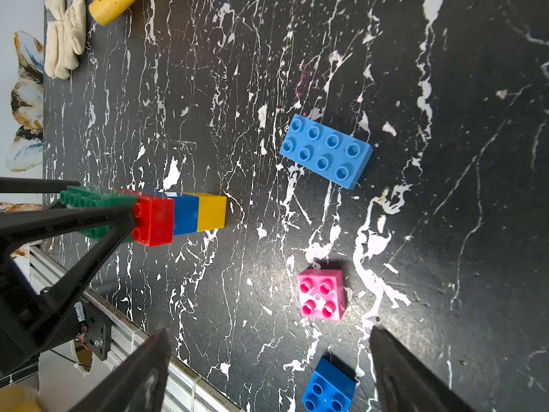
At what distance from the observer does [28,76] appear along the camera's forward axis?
53.8cm

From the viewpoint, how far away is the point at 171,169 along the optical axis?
29.1 cm

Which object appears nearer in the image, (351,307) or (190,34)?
(351,307)

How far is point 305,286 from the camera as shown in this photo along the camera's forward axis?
0.594 feet

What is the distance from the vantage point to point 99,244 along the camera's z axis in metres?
0.14

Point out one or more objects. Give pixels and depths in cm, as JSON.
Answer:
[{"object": "pink brick", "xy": [320, 294], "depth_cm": 17.5}, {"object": "partly built spoon", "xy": [180, 214], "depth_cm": 19.3}, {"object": "dark blue brick", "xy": [328, 388], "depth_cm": 17.5}]

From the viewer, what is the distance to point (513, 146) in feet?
0.44

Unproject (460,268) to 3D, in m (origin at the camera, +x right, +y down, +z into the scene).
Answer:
(0.120, 0.038, 0.149)

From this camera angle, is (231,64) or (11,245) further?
(231,64)

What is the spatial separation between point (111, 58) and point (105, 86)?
0.132 feet

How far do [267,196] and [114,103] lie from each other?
30.9 centimetres

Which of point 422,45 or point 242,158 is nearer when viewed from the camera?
point 422,45

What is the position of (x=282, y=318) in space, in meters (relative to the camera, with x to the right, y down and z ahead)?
(0.008, 0.099, 0.216)

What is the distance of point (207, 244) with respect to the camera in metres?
0.26

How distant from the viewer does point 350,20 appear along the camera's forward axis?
17.9 cm

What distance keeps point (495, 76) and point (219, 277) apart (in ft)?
0.88

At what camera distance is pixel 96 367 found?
16.31 inches

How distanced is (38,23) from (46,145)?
0.28 meters
